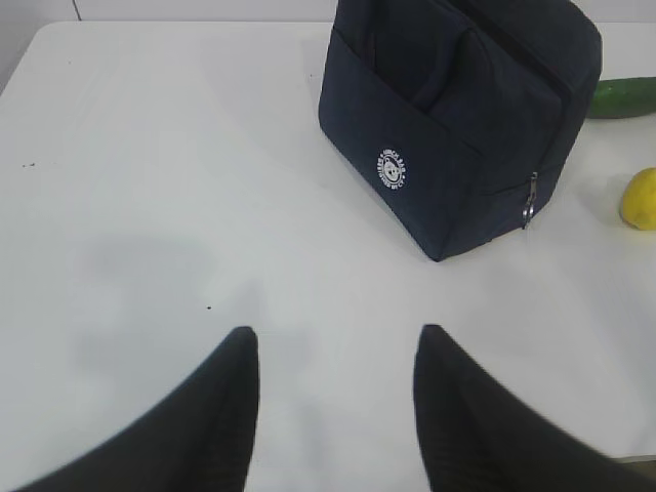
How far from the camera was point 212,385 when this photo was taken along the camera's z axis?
9.0cm

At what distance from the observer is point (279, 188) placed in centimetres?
48.2

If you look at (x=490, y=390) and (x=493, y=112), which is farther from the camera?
(x=493, y=112)

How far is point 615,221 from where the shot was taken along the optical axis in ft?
1.57

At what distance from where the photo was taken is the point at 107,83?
56.6cm

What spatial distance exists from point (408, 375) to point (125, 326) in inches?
8.49

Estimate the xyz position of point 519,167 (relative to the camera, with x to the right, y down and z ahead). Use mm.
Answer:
(141, -46, 374)

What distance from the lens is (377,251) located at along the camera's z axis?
441 millimetres

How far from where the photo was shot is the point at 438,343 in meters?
0.11

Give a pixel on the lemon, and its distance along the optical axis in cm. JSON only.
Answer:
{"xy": [641, 198], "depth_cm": 46.1}

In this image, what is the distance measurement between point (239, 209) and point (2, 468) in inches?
10.01

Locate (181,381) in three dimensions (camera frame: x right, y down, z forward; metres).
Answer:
(-0.104, 0.109, 0.361)

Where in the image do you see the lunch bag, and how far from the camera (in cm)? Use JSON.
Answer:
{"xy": [451, 123], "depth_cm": 36.4}

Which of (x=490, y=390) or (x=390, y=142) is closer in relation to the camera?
(x=490, y=390)

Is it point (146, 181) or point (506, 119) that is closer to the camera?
point (506, 119)

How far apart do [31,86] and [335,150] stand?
343 mm

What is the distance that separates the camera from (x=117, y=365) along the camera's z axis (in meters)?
0.36

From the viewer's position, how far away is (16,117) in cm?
52.4

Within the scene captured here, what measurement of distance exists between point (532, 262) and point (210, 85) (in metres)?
0.39
